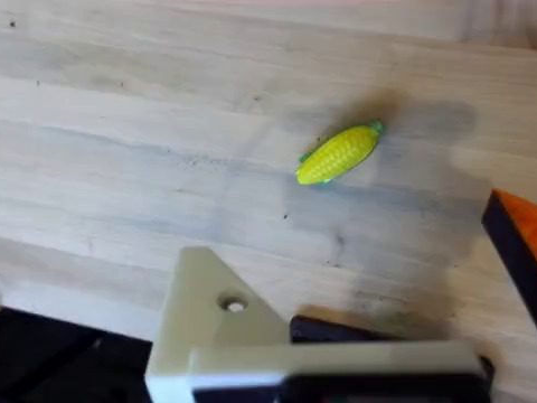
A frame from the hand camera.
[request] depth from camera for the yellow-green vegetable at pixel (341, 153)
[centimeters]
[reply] Estimated at 36.8 centimeters.
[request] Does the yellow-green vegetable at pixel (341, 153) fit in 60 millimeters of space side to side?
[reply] yes
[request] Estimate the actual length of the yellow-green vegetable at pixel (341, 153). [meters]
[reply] 0.093 meters, roughly.
